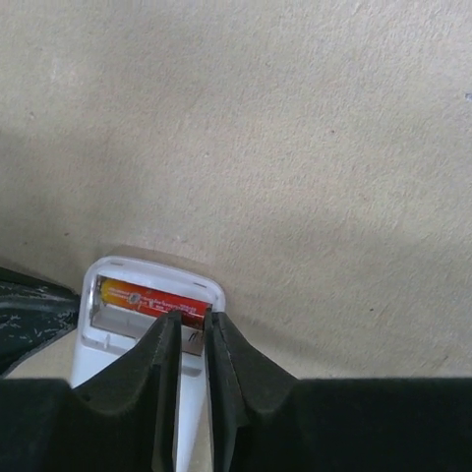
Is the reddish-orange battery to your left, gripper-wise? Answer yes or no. Yes
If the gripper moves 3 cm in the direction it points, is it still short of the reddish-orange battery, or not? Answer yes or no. No
